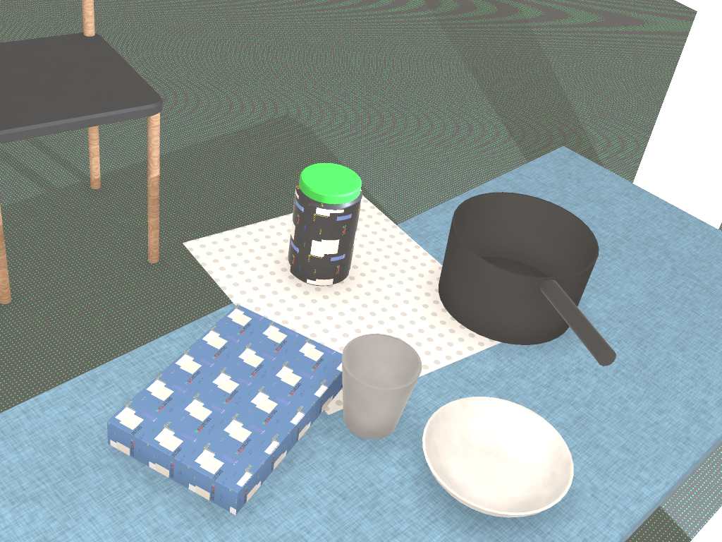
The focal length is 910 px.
| lens-to-cup at pixel (380, 370) distance | 3.5 feet |
| the bowl at pixel (497, 456) → the cup at pixel (380, 370) length | 0.5 feet |
| the pot at pixel (524, 250) distance from viewpoint | 4.4 feet |
